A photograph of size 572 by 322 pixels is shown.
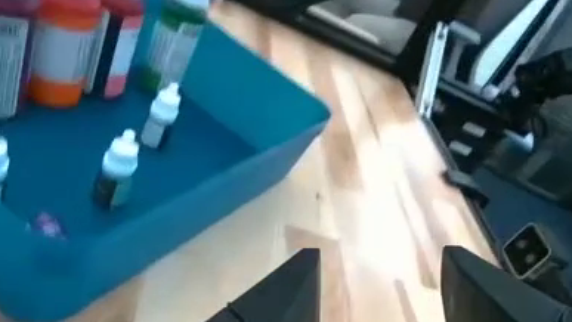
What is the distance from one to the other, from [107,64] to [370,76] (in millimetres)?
467

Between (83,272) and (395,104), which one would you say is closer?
(83,272)

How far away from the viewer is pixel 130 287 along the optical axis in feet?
0.858

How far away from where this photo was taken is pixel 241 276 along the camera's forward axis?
0.300 metres

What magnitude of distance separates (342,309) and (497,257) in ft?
0.746

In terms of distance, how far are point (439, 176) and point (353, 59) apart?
0.949ft

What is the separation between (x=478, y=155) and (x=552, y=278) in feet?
1.732

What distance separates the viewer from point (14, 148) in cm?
30.7

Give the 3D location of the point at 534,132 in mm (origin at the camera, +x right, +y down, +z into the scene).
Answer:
(490, -58, 897)

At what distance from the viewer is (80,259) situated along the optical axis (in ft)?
0.644

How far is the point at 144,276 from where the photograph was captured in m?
0.270

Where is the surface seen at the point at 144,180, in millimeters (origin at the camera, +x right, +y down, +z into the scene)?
(-94, 14, 333)

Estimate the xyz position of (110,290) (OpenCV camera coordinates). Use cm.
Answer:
(-9.0, 6.7, 25.4)

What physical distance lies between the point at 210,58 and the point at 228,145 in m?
0.080

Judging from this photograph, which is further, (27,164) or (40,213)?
(27,164)

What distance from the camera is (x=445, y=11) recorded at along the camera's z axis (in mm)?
742

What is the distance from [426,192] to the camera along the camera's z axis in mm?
507

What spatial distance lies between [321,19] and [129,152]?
0.563m

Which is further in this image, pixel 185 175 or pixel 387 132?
pixel 387 132

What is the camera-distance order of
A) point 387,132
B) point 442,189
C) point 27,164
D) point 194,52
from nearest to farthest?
point 27,164 < point 194,52 < point 442,189 < point 387,132

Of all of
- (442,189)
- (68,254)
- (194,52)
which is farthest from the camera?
(442,189)

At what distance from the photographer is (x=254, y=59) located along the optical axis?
0.410m

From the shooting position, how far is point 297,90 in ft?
1.299
